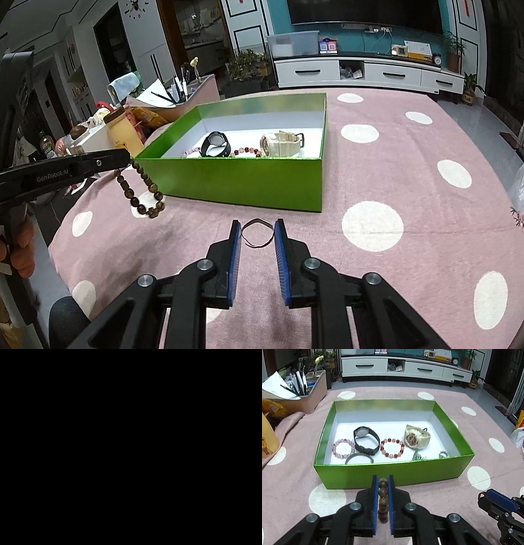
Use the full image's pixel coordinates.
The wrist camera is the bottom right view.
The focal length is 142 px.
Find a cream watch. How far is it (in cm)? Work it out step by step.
Location: (415, 436)
Edge pixels: (403, 435), (429, 441)
Span in the image = sqrt((429 - 403)^2 + (441 - 435)^2) = 27 px
Real span: about 6.2 cm
Distance = focal length * real span / span in the image = 142 * 6.2 / 27 = 32.6 cm
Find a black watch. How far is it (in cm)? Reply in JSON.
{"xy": [365, 440], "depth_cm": 33.9}
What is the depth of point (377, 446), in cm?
30.0
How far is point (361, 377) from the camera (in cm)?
178.2
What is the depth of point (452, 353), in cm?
181.6
